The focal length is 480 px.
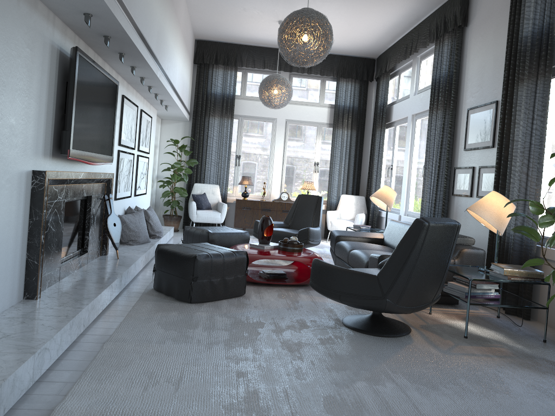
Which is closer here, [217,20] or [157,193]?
[217,20]

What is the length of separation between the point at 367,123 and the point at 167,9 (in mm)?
4756

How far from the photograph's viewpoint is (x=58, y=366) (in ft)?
7.52

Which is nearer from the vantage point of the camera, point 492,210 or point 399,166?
point 492,210

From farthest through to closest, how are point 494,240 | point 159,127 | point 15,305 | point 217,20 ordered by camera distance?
point 159,127
point 217,20
point 494,240
point 15,305

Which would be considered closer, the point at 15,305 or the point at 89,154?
the point at 15,305

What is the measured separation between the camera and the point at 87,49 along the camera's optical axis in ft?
12.1

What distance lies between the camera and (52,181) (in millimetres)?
2976

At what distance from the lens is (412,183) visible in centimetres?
691

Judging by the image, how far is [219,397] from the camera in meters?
2.09

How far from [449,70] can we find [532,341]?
3.40 metres

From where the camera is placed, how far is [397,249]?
9.63ft

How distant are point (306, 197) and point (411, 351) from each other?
12.2ft

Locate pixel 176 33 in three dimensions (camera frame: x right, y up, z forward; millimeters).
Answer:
(-1221, 1873, 5803)

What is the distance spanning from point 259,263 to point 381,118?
149 inches

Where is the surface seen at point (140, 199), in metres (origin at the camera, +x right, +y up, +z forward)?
(-1.83, -0.14, 6.44)

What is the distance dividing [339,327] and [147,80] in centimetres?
318

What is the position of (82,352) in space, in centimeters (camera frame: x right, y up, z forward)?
(-101, -85, 250)

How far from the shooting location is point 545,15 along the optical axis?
3.98 metres

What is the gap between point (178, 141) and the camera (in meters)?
7.76

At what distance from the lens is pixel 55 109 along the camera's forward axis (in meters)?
3.11

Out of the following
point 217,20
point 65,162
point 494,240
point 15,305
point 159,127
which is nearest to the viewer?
point 15,305

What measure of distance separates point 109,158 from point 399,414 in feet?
10.1
